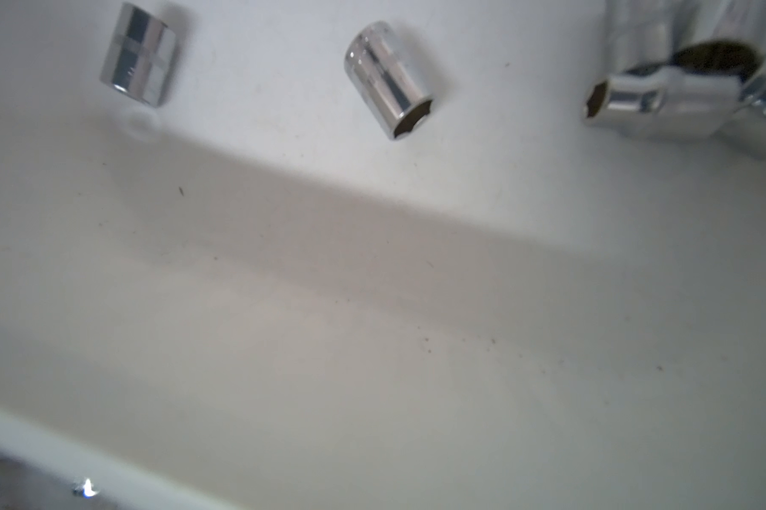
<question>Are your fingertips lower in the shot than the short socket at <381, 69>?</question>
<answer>yes</answer>
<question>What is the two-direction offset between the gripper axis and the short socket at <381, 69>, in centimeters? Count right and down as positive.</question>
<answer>(0.1, -9.5)</answer>
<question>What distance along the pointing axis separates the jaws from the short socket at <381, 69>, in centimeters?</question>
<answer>3.6</answer>
